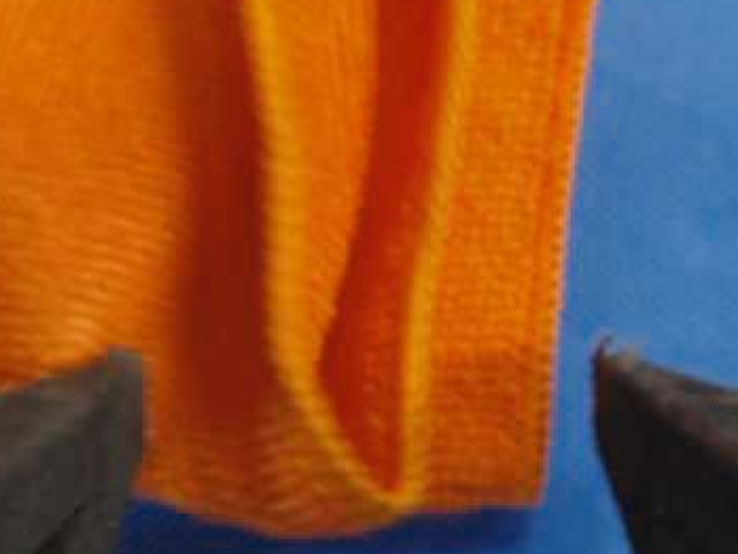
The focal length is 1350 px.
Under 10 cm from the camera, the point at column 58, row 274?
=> no
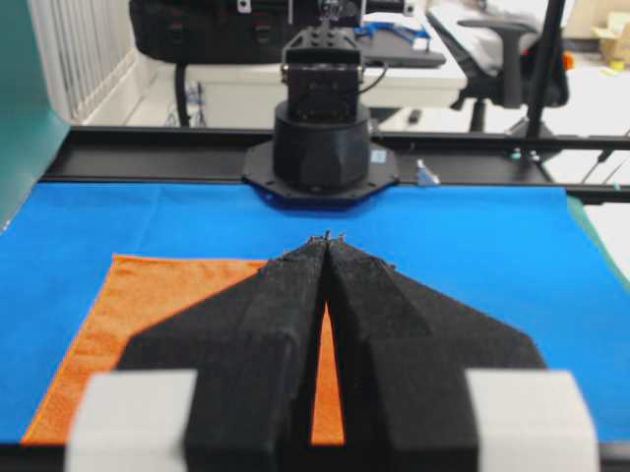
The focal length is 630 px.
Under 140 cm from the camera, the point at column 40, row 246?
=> yes
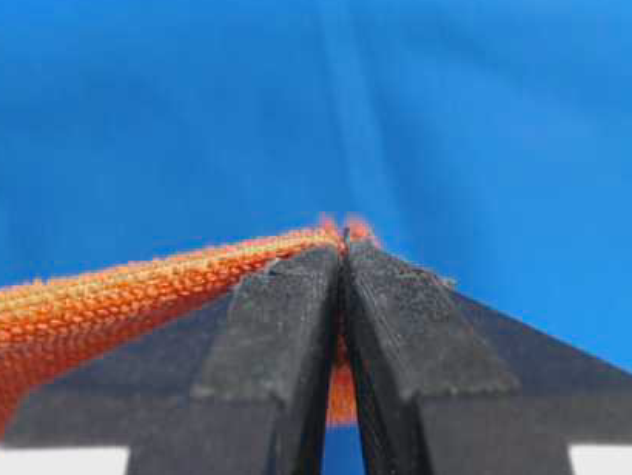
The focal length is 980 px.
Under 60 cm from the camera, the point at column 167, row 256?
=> yes
